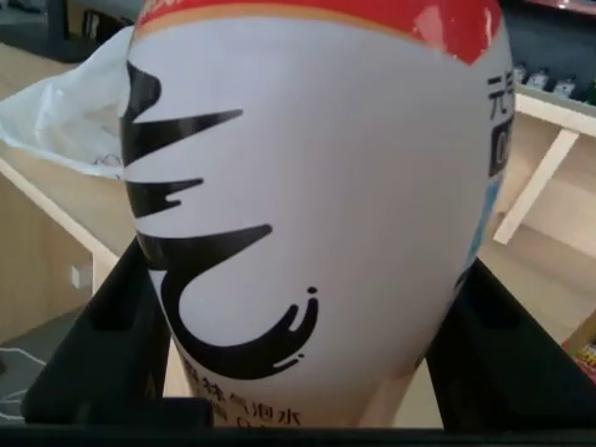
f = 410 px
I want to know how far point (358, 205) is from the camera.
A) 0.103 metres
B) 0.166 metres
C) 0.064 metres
C
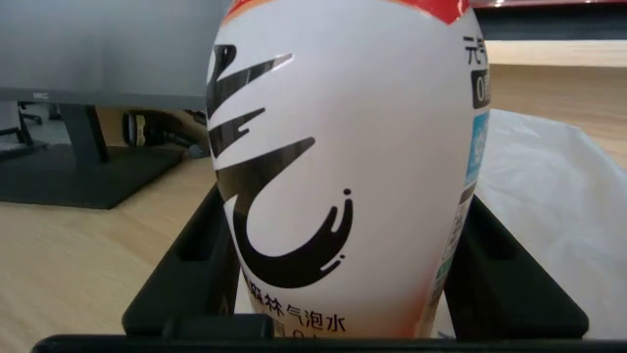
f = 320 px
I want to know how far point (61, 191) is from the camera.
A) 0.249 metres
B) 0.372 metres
B
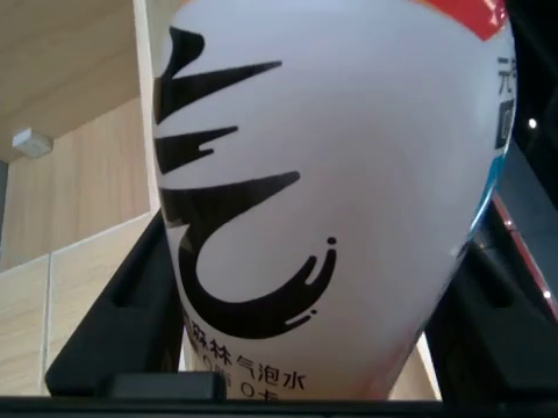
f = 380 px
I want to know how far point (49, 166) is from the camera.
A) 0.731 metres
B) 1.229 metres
B
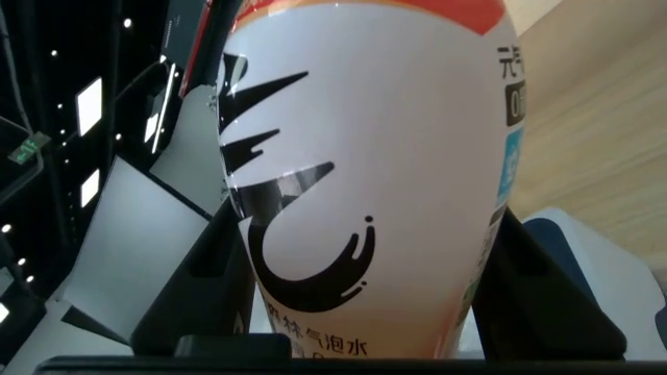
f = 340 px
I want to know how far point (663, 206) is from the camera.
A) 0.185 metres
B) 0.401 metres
A
